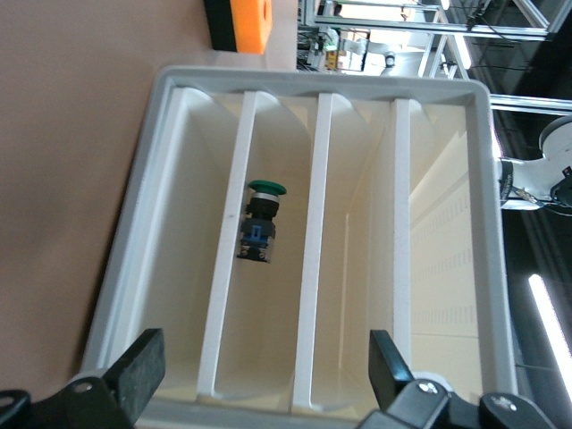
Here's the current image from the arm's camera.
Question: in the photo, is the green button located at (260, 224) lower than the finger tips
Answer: No.

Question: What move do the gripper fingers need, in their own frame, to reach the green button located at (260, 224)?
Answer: 1.7 centimeters left, then 4.2 centimeters up, then 16.7 centimeters forward.

